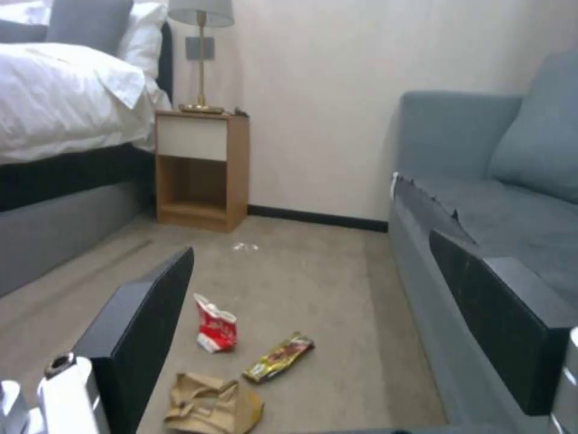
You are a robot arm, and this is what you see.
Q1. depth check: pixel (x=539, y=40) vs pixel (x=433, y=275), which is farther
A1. Pixel (x=539, y=40)

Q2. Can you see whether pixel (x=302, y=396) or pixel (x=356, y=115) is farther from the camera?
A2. Pixel (x=356, y=115)

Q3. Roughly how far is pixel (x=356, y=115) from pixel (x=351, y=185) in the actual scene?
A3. Approximately 0.9 ft

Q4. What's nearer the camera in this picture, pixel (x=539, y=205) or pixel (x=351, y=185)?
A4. Pixel (x=539, y=205)

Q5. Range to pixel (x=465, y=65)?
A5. Approximately 4.8 ft

